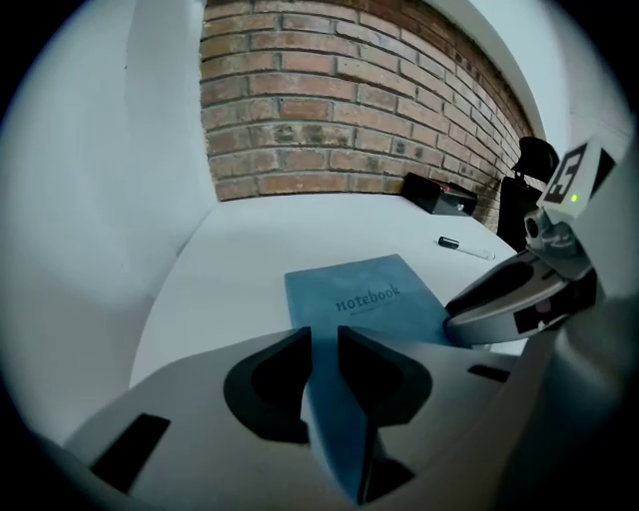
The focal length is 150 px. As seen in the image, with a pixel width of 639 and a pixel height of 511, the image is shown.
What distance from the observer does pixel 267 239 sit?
0.223m

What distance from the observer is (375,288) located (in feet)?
0.490

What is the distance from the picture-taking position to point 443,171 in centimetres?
43.2

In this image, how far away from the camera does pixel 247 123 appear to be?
25.1cm

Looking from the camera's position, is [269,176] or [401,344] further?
[269,176]

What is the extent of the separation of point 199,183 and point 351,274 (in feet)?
1.161

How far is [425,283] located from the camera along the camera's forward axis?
0.553ft

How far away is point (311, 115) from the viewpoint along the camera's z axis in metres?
0.272

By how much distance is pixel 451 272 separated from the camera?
0.604ft

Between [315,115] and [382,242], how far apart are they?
0.322 meters

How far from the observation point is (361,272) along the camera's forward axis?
6.56 inches

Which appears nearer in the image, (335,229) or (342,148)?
(335,229)

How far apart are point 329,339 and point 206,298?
0.135 m

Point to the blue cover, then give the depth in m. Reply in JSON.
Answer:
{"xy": [364, 299], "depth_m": 0.139}

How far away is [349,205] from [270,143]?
23.8 centimetres

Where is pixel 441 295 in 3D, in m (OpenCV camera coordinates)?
(0.145, 0.051, 0.152)

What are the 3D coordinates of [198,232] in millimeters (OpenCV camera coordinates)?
(-229, -40, 233)

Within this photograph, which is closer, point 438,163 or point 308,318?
point 308,318
